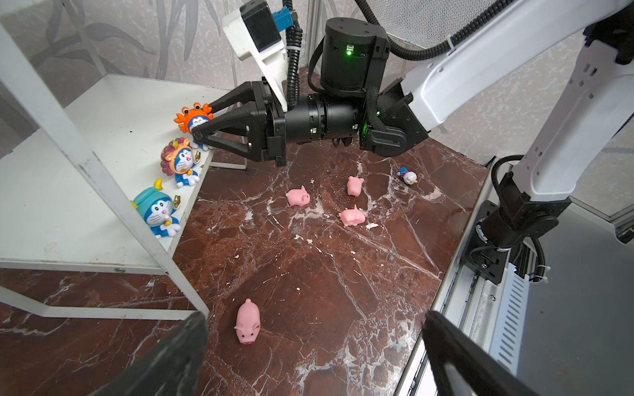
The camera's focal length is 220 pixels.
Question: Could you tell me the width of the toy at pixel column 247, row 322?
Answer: About 32 millimeters

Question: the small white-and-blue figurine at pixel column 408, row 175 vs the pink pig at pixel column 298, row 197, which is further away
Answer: The small white-and-blue figurine

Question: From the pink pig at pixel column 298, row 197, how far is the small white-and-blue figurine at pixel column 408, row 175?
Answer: About 275 millimeters

